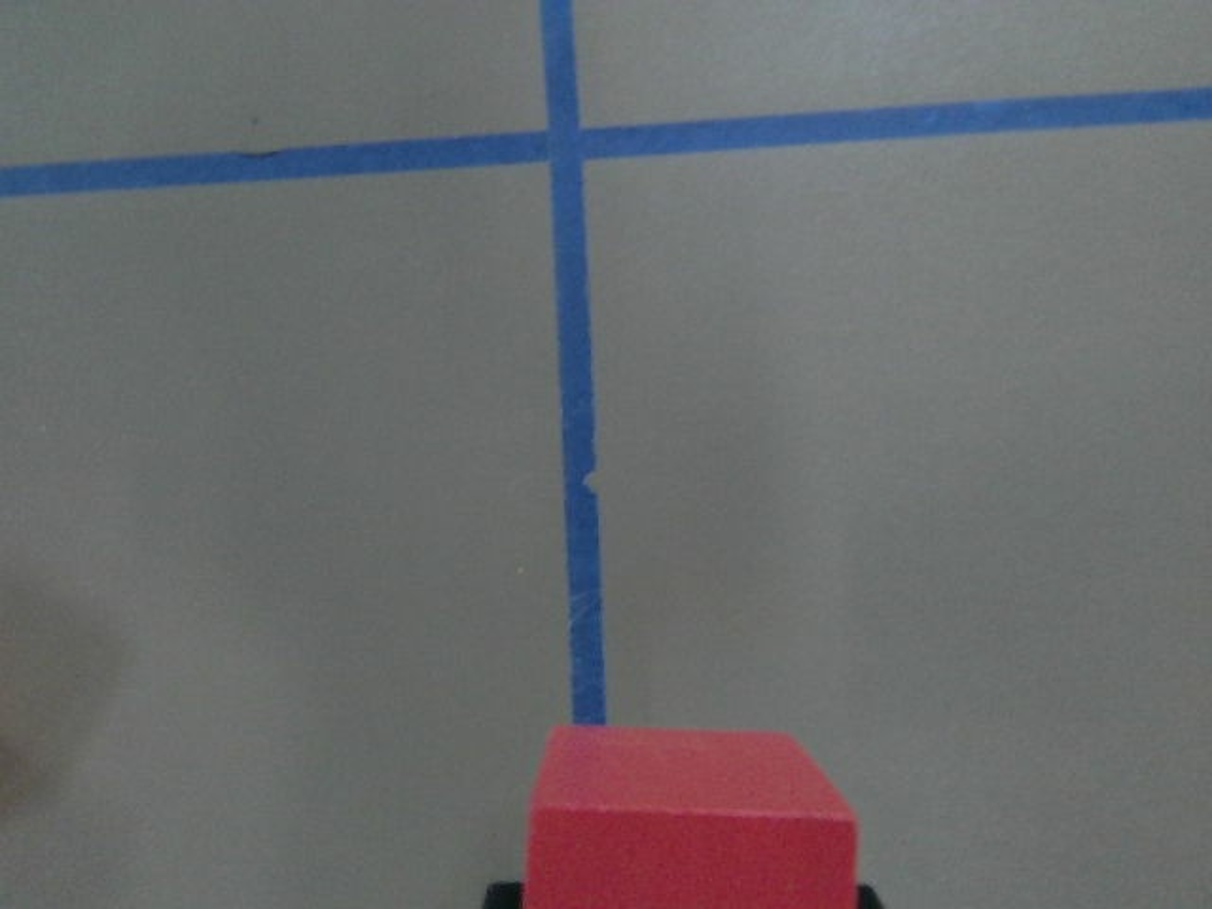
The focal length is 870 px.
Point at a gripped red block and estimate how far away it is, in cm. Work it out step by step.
Pixel: (650, 819)
Edge pixels: (531, 818), (855, 818)
Apparent size = 855 - 531 = 324 px
Actual size ~ 4.9 cm
Depth = focal length * actual size / apparent size = 870 * 4.9 / 324 = 13.2 cm
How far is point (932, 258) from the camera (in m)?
0.26
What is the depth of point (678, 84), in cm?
26.6
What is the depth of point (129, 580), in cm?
26.4
